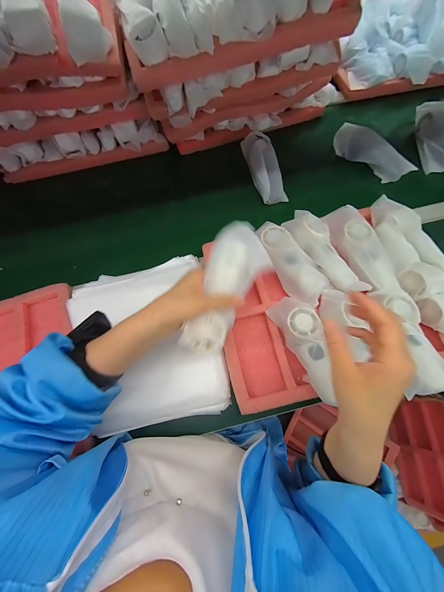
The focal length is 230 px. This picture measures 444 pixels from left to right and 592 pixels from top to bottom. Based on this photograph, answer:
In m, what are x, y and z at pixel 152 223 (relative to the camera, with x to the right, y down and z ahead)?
(-0.229, -0.240, 0.761)

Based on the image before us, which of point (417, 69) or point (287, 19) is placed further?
point (417, 69)

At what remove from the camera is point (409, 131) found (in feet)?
2.114

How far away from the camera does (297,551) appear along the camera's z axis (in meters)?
0.197

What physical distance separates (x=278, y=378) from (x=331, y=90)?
75.8cm

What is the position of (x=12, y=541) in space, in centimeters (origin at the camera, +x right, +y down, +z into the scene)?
(-15.0, 17.4, 16.4)

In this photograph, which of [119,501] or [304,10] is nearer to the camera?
[119,501]

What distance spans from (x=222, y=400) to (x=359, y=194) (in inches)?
25.71

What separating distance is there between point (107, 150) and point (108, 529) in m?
0.746

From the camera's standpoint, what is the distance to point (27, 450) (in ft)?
0.798

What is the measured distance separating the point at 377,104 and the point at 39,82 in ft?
3.014

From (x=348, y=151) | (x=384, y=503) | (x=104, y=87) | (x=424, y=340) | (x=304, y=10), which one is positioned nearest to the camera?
(x=384, y=503)

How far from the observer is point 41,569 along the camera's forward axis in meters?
0.157

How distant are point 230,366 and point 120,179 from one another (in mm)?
590

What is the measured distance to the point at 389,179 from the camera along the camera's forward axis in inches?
22.31

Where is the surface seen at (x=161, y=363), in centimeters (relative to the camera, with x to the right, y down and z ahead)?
(-10.7, 11.9, 40.6)

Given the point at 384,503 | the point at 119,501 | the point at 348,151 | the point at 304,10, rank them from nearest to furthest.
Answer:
1. the point at 119,501
2. the point at 384,503
3. the point at 304,10
4. the point at 348,151

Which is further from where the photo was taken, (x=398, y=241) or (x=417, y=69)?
(x=417, y=69)

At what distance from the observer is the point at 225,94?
0.505 meters

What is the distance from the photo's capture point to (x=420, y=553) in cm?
22.1

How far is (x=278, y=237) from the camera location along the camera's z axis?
17.10 inches

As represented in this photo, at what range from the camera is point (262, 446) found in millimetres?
299

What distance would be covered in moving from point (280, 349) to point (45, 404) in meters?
0.340
